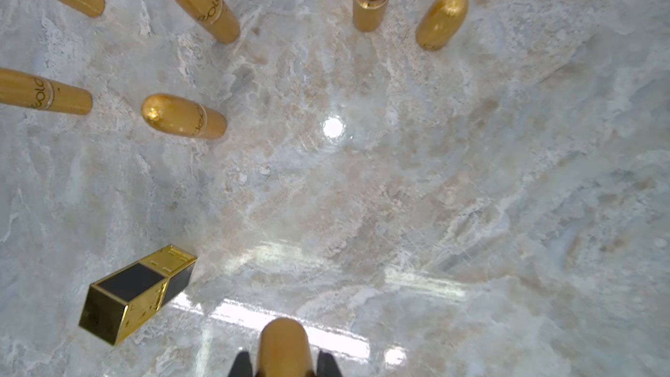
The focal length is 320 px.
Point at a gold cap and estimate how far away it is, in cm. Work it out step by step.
Position in the image: (439, 25)
Edge pixels: (428, 10), (457, 30)
Apparent size = sqrt((457 - 428)^2 + (30 - 10)^2) = 35 px
Physical size ≈ 1.7 cm
Distance = focal length * physical size / apparent size = 320 * 1.7 / 35 = 15.5 cm
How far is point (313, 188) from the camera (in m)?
0.208
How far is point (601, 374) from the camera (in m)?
0.186
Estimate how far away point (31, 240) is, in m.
0.250
